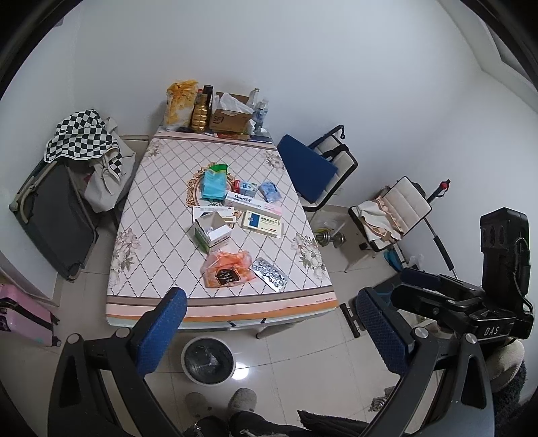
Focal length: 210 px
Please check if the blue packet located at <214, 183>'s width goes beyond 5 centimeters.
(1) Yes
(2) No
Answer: 1
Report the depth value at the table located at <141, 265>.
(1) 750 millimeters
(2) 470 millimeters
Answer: 2
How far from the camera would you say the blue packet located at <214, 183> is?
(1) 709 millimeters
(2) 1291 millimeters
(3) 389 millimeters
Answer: 1
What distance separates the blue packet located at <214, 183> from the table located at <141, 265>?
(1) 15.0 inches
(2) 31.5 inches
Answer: 1
